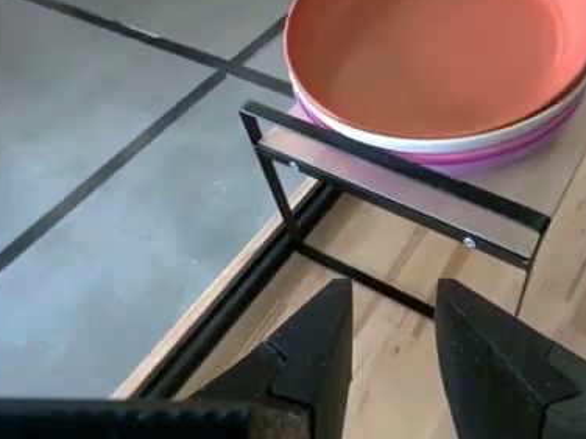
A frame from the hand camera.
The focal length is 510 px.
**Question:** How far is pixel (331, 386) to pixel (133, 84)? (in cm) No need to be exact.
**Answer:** approximately 243 cm

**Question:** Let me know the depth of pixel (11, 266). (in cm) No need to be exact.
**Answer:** approximately 177 cm

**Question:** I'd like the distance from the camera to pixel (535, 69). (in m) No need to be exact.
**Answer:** approximately 0.30 m

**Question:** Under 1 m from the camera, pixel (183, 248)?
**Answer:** no

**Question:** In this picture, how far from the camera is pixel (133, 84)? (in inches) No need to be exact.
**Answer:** approximately 91 in

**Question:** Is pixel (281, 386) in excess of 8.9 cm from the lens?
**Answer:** no

